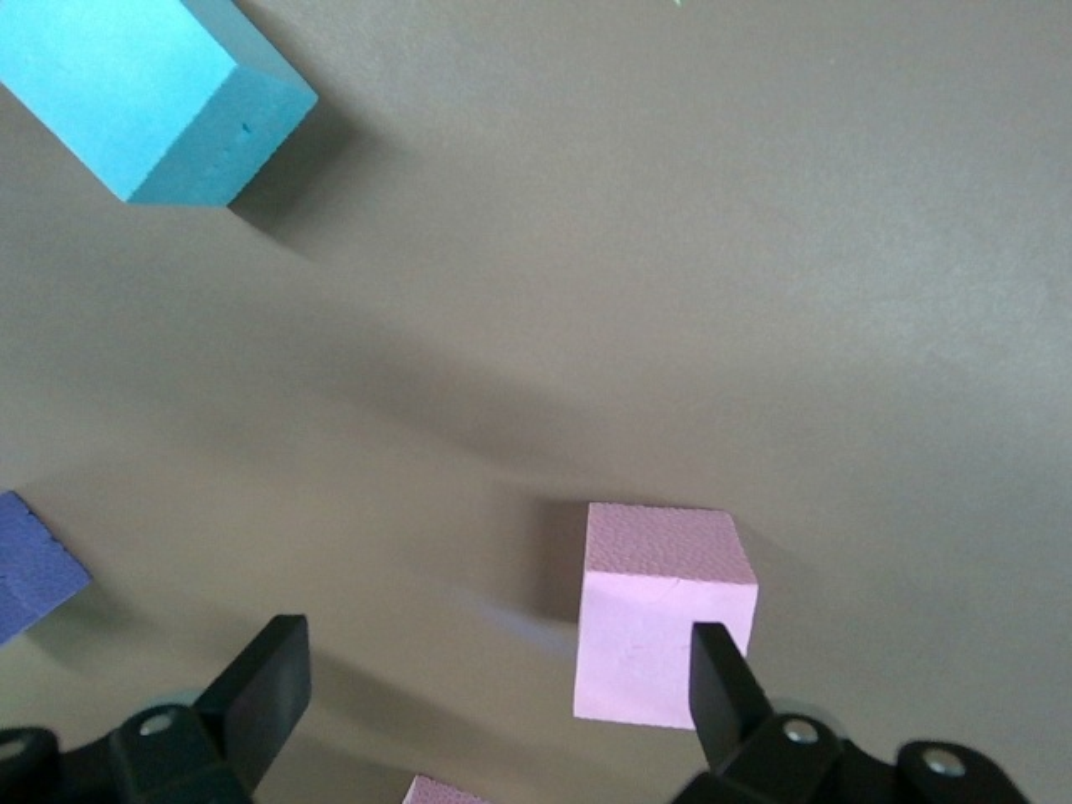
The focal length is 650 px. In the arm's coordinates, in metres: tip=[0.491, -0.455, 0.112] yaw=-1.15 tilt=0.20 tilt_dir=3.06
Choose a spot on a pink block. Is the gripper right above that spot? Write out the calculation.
Pink block: pixel (667, 570)
Where the gripper would land: (543, 481)
Offset right in the image ≈ 0.047 m
Offset up in the image ≈ -0.011 m
Image right, in the arm's axes = (cos(yaw), sin(yaw)) = (cos(-1.15), sin(-1.15)) = (0.408, -0.913)
Image up, in the arm's axes = (-sin(yaw), cos(yaw)) = (0.913, 0.408)
Move = offset right · image right + offset up · image up = 0.047 · (0.408, -0.913) + (-0.011) · (0.913, 0.408) = (0.009, -0.047) m
Target = tip + move = (0.491, -0.455) + (0.009, -0.047) = (0.500, -0.502) m
Length of the move = √(0.009² + (-0.047)²) = 0.048 m
Lined up (within 0.02 m)? 0.048 ≥ 0.02, so no
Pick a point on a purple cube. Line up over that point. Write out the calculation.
Purple cube: pixel (42, 573)
Where the gripper would land: (543, 481)
Offset right in the image ≈ -0.234 m
Offset up in the image ≈ -0.044 m
Image right, in the arm's axes = (cos(yaw), sin(yaw)) = (cos(-1.15), sin(-1.15)) = (0.408, -0.913)
Image up, in the arm's axes = (-sin(yaw), cos(yaw)) = (0.913, 0.408)
Move = offset right · image right + offset up · image up = -0.234 · (0.408, -0.913) + (-0.044) · (0.913, 0.408) = (-0.136, 0.196) m
Target = tip + move = (0.491, -0.455) + (-0.136, 0.196) = (0.355, -0.259) m
Length of the move = √((-0.136)² + 0.196²) = 0.239 m
Lined up before the move (within 0.02 m)? 0.239 ≥ 0.02, so no
